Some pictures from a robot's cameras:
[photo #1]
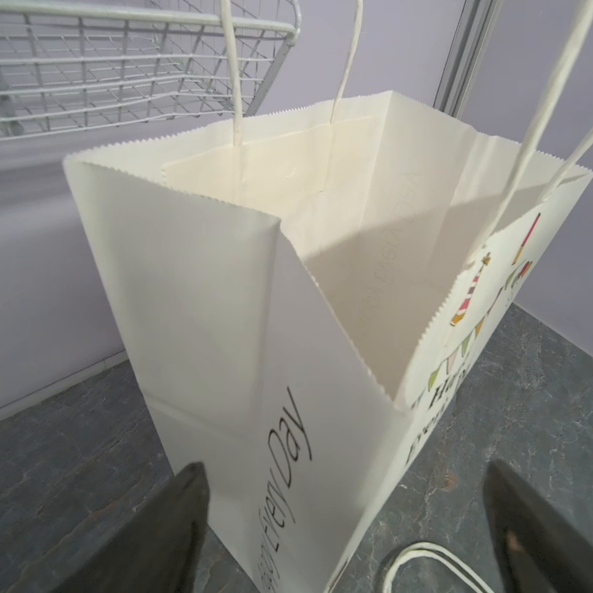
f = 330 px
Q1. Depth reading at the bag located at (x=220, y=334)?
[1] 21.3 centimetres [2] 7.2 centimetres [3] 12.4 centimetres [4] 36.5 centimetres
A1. 3

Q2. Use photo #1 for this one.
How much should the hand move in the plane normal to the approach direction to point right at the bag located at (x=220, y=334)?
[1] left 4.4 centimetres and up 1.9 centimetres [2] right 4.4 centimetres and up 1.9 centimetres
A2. 1

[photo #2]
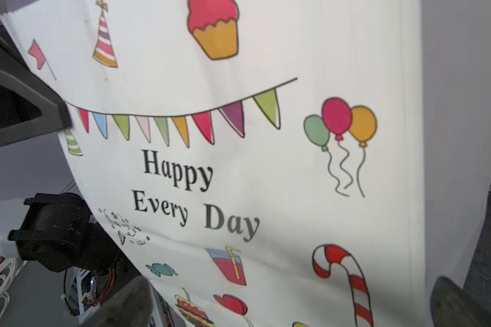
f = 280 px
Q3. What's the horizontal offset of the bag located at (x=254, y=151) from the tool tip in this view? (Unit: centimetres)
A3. left 1.3 centimetres

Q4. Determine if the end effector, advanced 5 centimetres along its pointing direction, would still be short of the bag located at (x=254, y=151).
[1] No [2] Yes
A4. 1

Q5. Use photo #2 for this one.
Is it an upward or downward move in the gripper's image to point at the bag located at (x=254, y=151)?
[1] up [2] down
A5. 1

